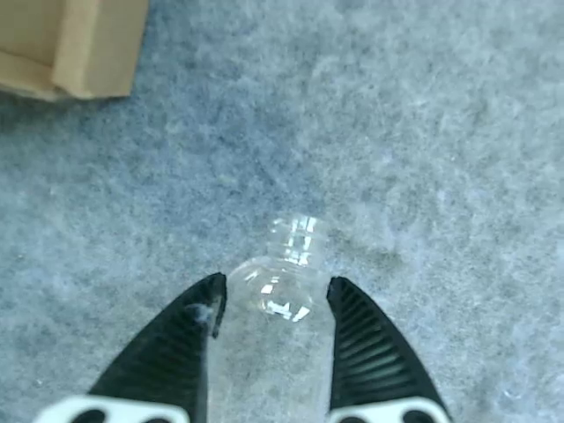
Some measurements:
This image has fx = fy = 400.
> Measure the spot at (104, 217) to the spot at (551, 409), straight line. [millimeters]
192 millimeters
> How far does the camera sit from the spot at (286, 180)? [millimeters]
131 millimeters
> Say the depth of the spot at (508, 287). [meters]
0.149 meters
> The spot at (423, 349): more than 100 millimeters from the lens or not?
yes
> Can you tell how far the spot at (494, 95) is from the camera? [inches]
5.0 inches
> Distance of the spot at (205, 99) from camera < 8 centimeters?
no
